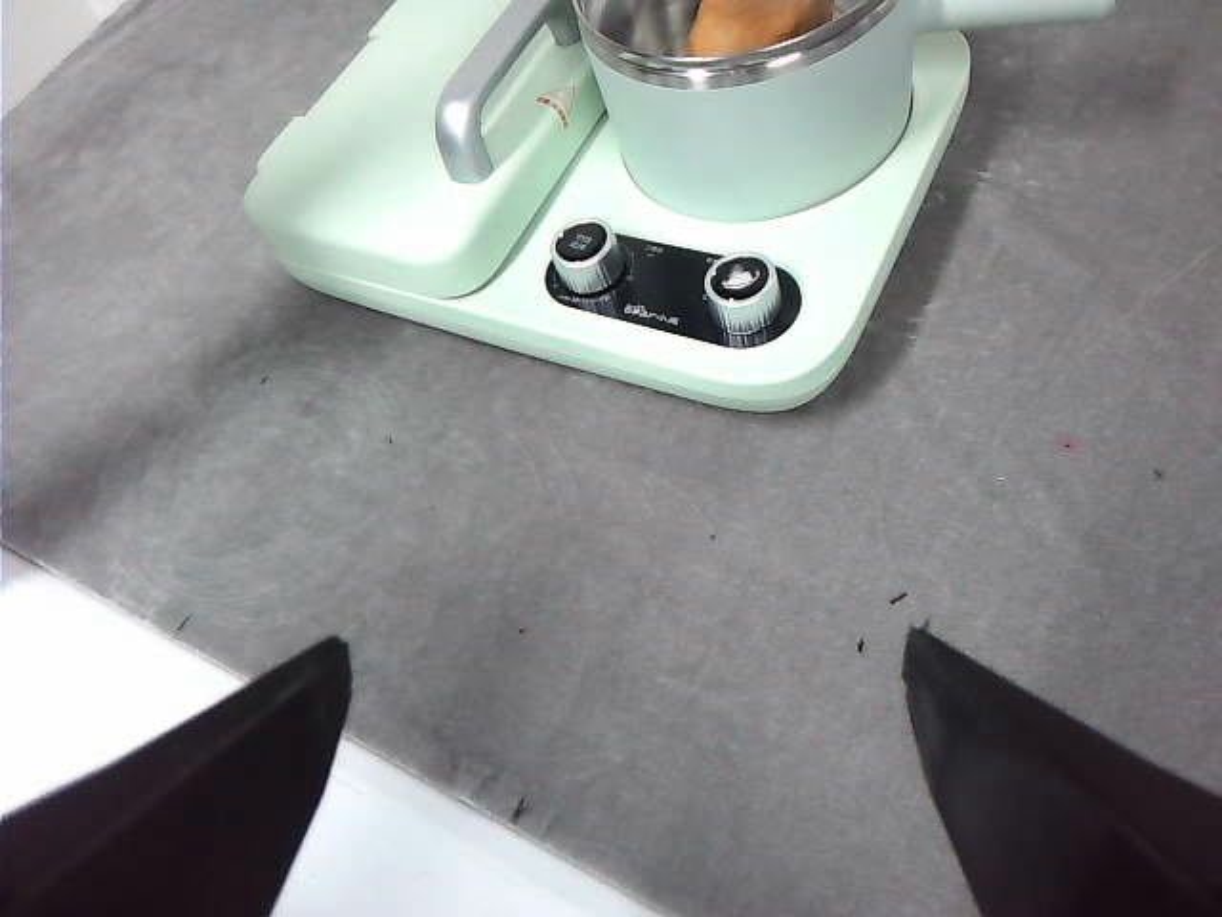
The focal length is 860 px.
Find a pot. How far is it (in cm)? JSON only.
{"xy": [757, 134], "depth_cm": 38.6}
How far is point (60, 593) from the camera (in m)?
0.49
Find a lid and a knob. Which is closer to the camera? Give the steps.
Lid: pixel (354, 195), depth: about 47.1 cm
Knob: pixel (587, 256), depth: about 42.1 cm
Depths: 42.1 < 47.1
Closer: knob
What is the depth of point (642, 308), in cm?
42.1
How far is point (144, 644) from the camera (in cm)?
46.1
